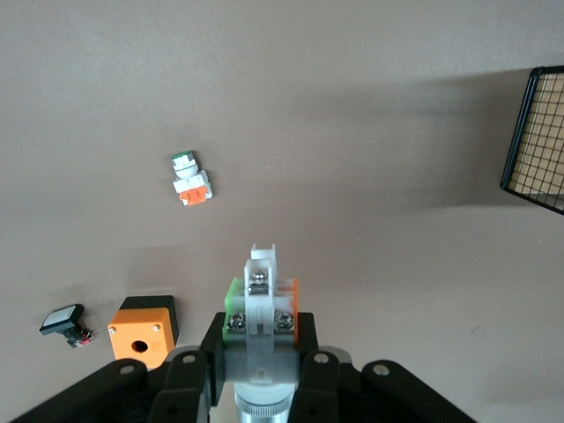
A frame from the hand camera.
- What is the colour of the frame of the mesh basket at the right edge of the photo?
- Black
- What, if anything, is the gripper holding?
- A pale plastic component with screws
- What's the camera depth reading for point (531, 293) (centimeters)? Format: JSON
- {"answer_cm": 54.6}
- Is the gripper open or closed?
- The gripper is closed around an object.
- How far away from the viewer does point (519, 355) sit (centimeters)? Format: JSON
- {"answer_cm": 59.3}
- point (274, 299) or point (519, 392) nearer to camera
Format: JSON
- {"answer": "point (274, 299)"}
- From where this photo was taken, how far away is the spot at (262, 299) (centimeters)? Format: JSON
- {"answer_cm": 13.5}
